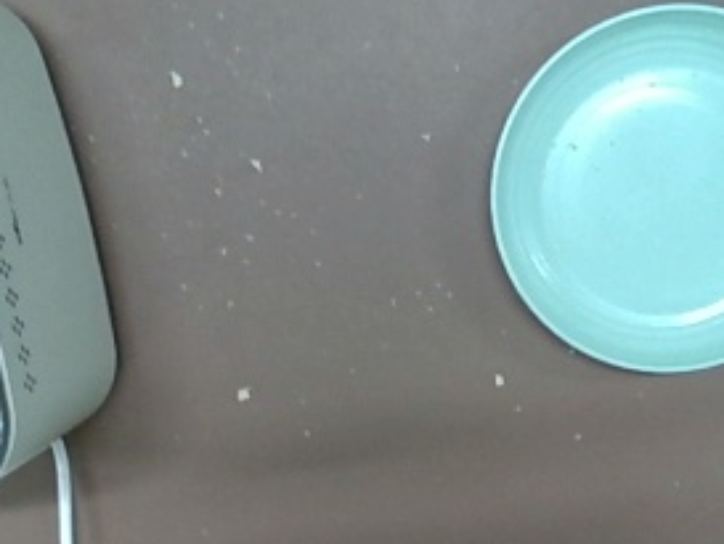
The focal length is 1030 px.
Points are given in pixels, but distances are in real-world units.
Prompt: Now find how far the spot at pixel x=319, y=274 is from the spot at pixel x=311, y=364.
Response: 2.1in

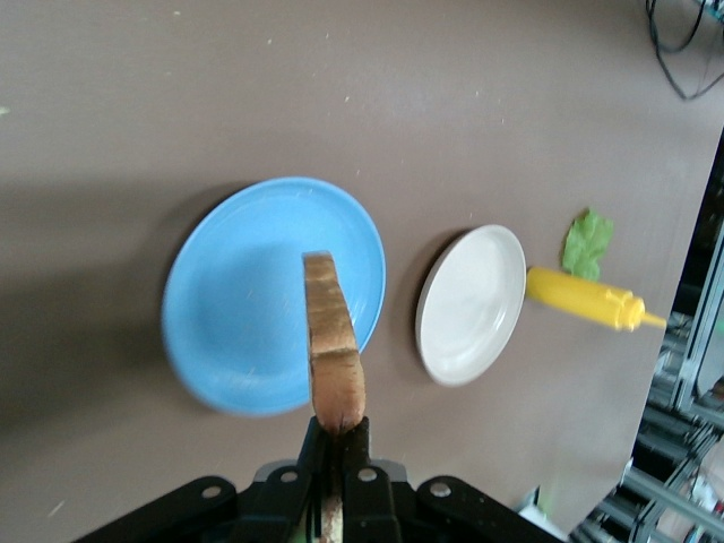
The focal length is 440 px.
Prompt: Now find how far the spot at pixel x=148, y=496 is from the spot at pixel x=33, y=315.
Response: 6.9in

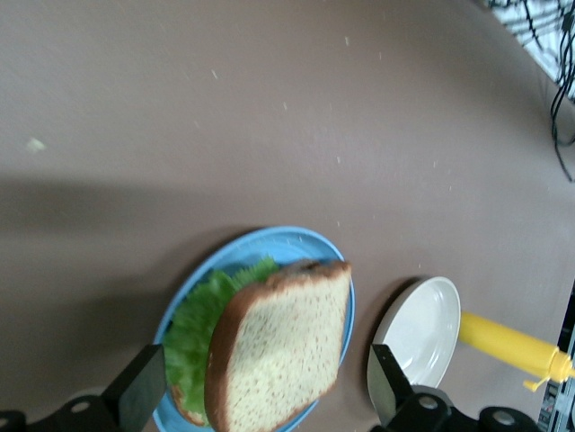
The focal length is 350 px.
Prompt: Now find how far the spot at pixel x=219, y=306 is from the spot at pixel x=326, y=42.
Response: 9.3in

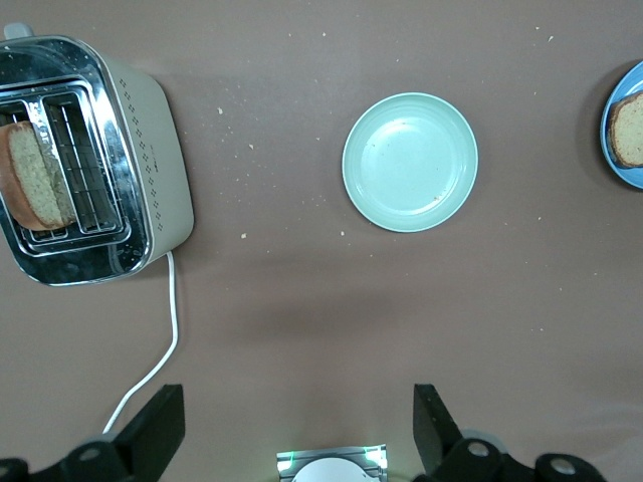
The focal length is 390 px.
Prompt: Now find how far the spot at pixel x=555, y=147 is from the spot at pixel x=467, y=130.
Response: 5.9in

